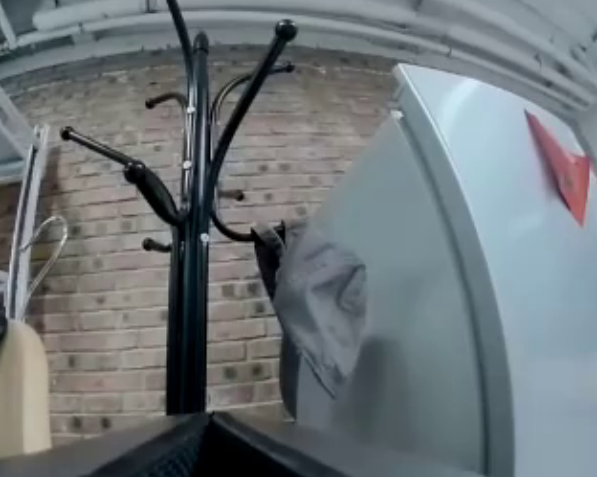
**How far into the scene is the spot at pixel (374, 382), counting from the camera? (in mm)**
Approximately 457 millimeters.

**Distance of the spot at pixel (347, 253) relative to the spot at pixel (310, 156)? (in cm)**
83.3 centimeters or so.

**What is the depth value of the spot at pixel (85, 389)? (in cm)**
Depth: 59.0 centimeters.

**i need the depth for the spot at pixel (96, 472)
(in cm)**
It's 4.3 centimeters away.

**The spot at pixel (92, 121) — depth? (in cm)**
The depth is 91.9 centimeters.

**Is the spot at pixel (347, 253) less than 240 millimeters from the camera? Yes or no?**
no

